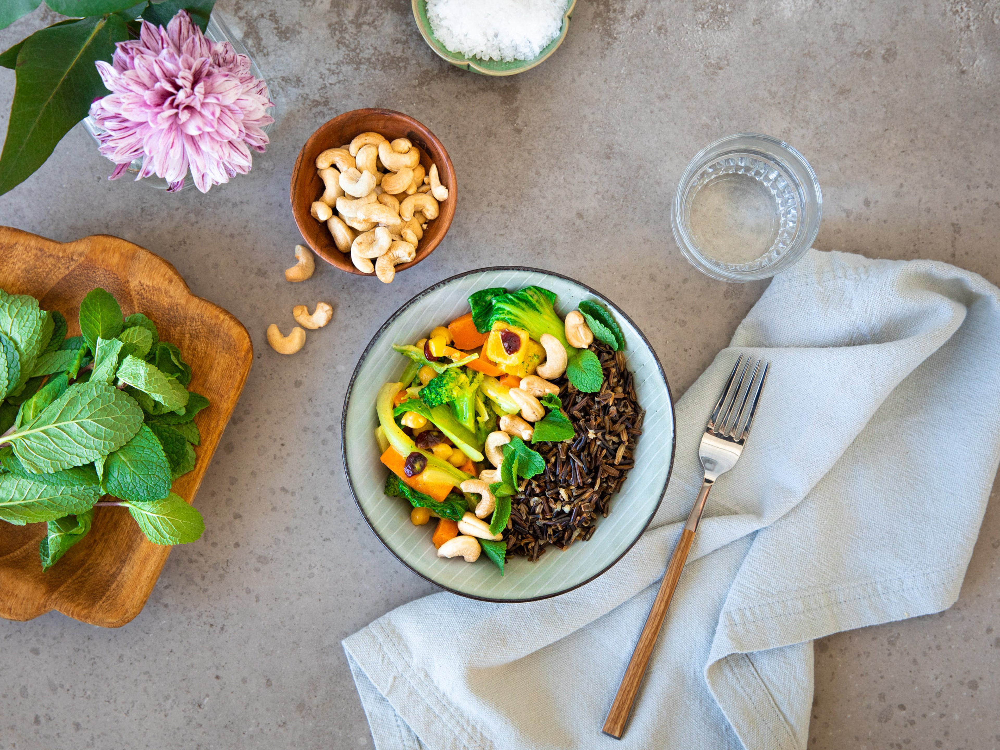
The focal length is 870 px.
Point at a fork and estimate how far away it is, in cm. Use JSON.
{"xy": [714, 466], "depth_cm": 45.2}
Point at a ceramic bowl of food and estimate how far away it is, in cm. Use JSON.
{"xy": [626, 477], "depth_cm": 43.0}
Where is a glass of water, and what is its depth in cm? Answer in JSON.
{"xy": [747, 207], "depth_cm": 47.0}
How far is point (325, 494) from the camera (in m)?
0.466
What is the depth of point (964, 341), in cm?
46.4
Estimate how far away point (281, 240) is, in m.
0.467
